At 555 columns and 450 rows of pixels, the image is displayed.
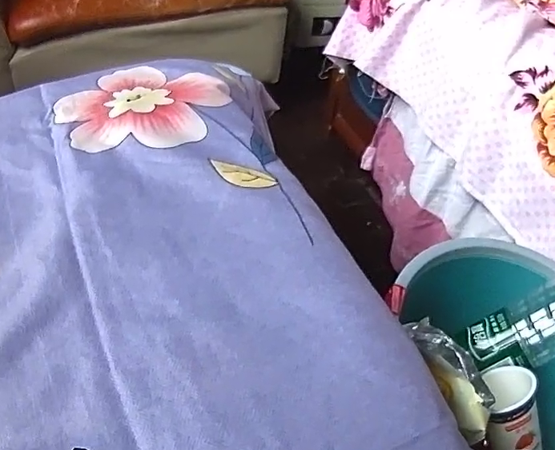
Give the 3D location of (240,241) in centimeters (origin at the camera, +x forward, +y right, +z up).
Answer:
(32.6, -2.4, -1.1)

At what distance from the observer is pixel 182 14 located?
1003 millimetres

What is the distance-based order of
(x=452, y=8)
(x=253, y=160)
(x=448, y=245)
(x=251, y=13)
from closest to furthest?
(x=253, y=160) < (x=448, y=245) < (x=452, y=8) < (x=251, y=13)

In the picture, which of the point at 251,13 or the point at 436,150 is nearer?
the point at 436,150

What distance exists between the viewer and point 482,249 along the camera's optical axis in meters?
0.43

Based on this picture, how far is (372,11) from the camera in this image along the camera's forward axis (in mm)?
723

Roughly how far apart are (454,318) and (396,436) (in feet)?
0.87

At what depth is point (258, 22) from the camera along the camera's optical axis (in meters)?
1.09

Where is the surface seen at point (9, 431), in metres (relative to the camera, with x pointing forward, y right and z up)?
(0.218, -0.146, -0.103)

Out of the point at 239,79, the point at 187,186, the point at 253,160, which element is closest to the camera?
the point at 187,186

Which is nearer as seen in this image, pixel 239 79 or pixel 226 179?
pixel 226 179

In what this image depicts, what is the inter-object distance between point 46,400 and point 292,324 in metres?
0.15

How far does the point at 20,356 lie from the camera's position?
0.25 meters

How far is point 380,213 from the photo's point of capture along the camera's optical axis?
42.94 inches

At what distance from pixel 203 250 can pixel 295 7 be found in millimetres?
1235

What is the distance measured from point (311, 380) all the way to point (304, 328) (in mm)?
35

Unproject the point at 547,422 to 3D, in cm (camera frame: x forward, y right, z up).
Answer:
(43.1, 28.6, -19.7)

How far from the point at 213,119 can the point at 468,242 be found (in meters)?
0.25

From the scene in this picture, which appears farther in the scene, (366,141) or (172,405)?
(366,141)

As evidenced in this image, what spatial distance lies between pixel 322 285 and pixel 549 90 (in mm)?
361

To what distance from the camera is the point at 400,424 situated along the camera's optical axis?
241 millimetres

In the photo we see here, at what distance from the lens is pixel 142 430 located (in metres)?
0.23

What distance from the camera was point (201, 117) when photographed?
0.42 metres
